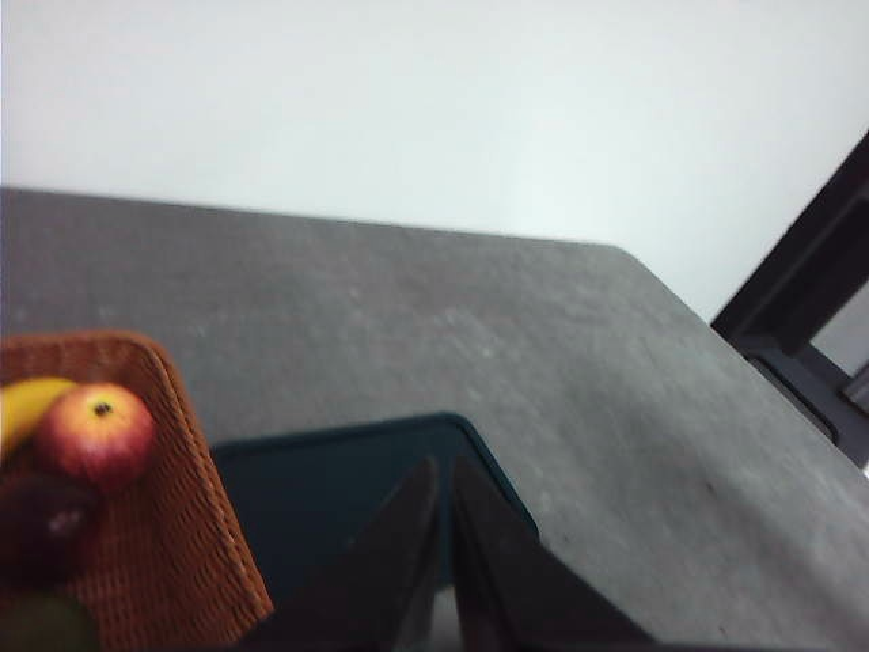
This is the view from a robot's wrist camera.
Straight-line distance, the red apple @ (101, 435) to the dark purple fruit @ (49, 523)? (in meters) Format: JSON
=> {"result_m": 0.060}
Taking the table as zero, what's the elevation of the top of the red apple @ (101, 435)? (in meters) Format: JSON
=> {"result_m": 0.081}
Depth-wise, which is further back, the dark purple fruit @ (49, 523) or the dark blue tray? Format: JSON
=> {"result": "dark blue tray"}
